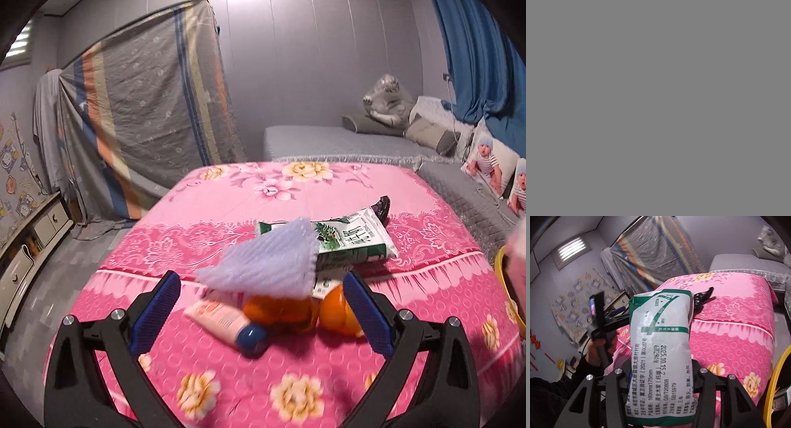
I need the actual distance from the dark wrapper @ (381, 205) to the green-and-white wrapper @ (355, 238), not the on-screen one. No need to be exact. 0.12 meters
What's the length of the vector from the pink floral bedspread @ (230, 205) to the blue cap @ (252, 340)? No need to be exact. 0.29 meters
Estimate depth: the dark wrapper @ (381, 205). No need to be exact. 0.30 meters
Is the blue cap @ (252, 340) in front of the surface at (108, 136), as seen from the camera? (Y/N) Y
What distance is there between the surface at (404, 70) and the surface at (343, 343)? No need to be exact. 2.62 meters
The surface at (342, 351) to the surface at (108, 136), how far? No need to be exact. 1.82 meters
